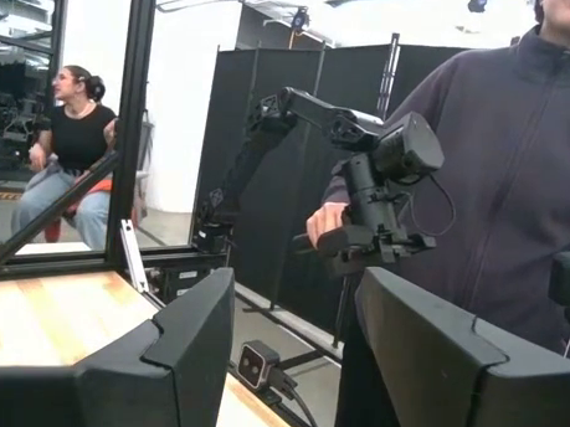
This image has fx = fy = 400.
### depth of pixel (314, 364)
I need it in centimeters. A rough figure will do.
210 centimeters

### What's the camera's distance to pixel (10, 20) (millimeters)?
3446 millimeters

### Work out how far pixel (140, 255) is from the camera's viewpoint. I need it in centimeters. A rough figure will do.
84 centimeters

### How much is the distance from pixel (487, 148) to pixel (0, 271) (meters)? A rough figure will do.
0.81 meters

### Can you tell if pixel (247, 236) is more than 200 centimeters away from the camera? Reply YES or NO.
YES

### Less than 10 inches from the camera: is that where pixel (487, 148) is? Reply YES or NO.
NO

